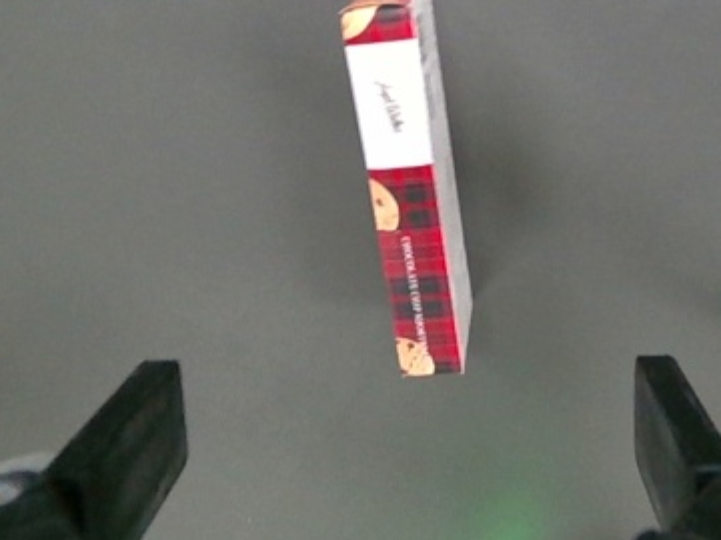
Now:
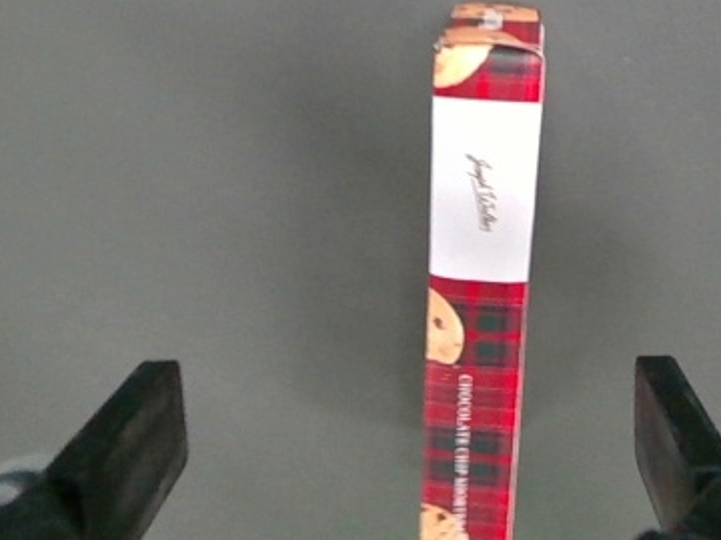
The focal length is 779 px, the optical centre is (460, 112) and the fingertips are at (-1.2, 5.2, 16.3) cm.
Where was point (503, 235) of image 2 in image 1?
[410, 132]
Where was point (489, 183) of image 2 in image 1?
[393, 98]
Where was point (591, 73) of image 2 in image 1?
[471, 17]
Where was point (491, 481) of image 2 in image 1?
[439, 312]
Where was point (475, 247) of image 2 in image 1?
[393, 144]
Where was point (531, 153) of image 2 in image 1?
[417, 73]
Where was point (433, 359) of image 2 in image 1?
[381, 229]
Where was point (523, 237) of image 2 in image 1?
[426, 132]
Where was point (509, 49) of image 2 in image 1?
[389, 5]
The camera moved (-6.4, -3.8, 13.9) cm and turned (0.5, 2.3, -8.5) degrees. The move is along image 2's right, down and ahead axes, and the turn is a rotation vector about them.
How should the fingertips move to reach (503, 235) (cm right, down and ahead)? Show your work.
Same point in image 1: (410, 132)
Lens distortion: small
Corrected for the turn = (410, 132) rotated by (-0.5, -2.3, 8.5) degrees = (376, 129)
Disparity in x = 376 - 503 = -127 px
Pixels from centre = 376 - 460 = -84 px
Depth = (focal length × move right - pixels from centre × move ahead) / disparity = (779 × (-6.4) - (-84) × 13.9) / (-127) = (-4985.6 - (-1167.6)) / (-127) = -3818 / (-127) = 30.1 cm
Right of the camera = (x - centre x) × depth / focal length = (503 - 460) × 30.1 / 779 = 1.7 cm
Down from the camera = (y - centre y) × depth / focal length = (235 - 112) × 30.1 / 779 = 4.8 cm
Offset = (right, down, depth) - fingertips = (1.7, 4.8, 30.1) - (-1.2, 5.2, 16.3) = (2.9, -0.4, 13.8) cm
Would the fingertips close on that exact spot? no
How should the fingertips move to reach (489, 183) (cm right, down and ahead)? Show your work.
Same point in image 1: (393, 98)
Lens distortion: small
Corrected for the turn = (393, 98) rotated by (-0.5, -2.3, 8.5) degrees = (364, 93)
Disparity in x = 364 - 489 = -125 px
Pixels from centre = 364 - 460 = -96 px
Depth = (focal length × move right - pixels from centre × move ahead) / disparity = (779 × (-6.4) - (-96) × 13.9) / (-125) = (-4985.6 - (-1334.4)) / (-125) = -3651.2 / (-125) = 29.2 cm
Right of the camera = (x - centre x) × depth / focal length = (489 - 460) × 29.2 / 779 = 1.1 cm
Down from the camera = (y - centre y) × depth / focal length = (183 - 112) × 29.2 / 779 = 2.7 cm
Offset = (right, down, depth) - fingertips = (1.1, 2.7, 29.2) - (-1.2, 5.2, 16.3) = (2.3, -2.5, 12.9) cm
Would the fingertips close on that exact spot? no
